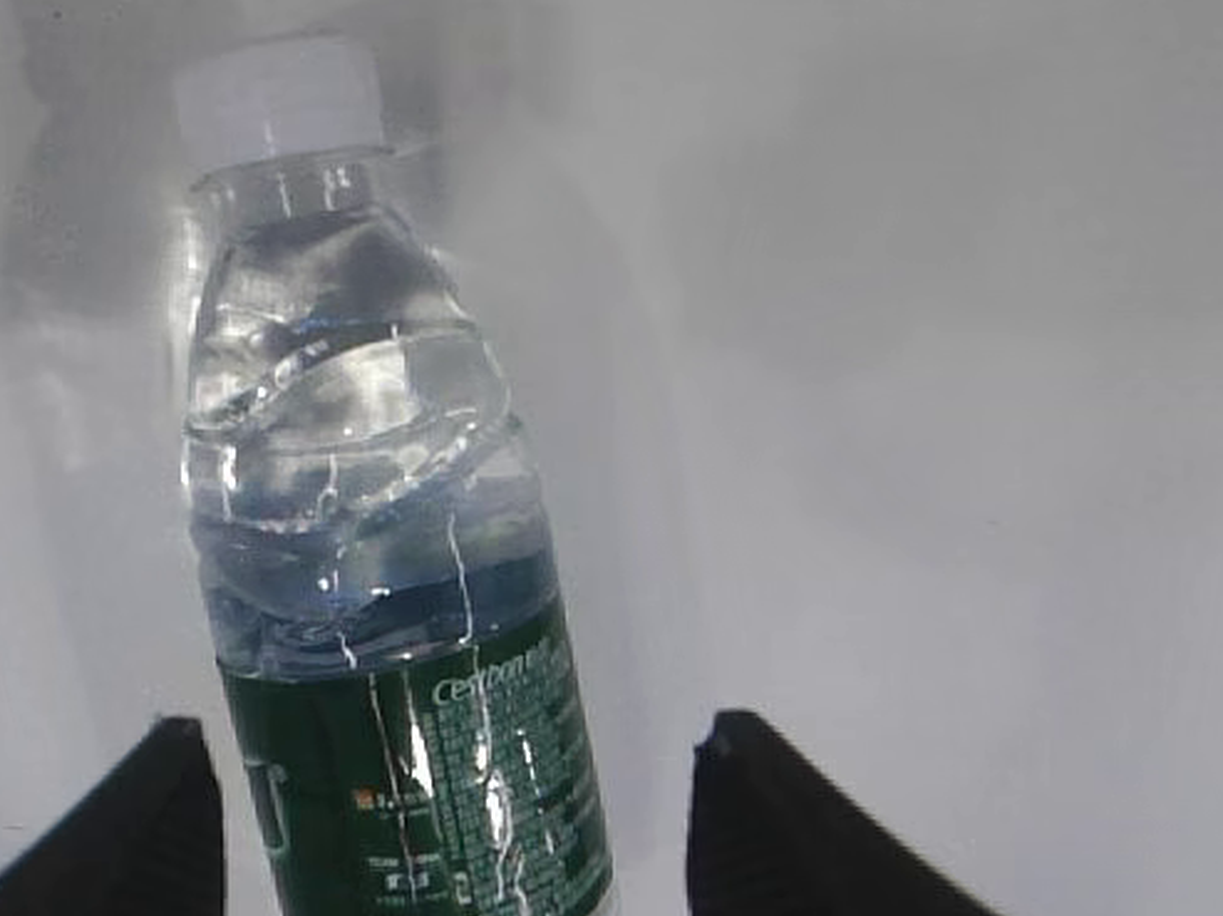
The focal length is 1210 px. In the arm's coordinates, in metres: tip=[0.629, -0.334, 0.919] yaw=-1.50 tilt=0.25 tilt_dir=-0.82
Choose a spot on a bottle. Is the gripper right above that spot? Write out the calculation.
Bottle: pixel (398, 716)
Spot straight below the gripper: (358, 548)
Gap right in the picture: about 0.005 m
Gap up in the picture: about -0.025 m
Picture right, in the arm's axes = (cos(yaw), sin(yaw)) = (cos(-1.50), sin(-1.50)) = (0.071, -0.997)
Picture up, in the arm's axes = (-sin(yaw), cos(yaw)) = (0.997, 0.071)
Move = gap right * picture right + gap up * picture up = 0.005 * (0.071, -0.997) + (-0.025) * (0.997, 0.071) = (-0.025, -0.007) m
Goal = tip + move = (0.629, -0.334) + (-0.025, -0.007) = (0.604, -0.341) m
Distance to move = sqrt((-0.025)^2 + (-0.007)^2) = 0.026 m
Lined up (within 0.02 m)? 0.026 >= 0.02, so no
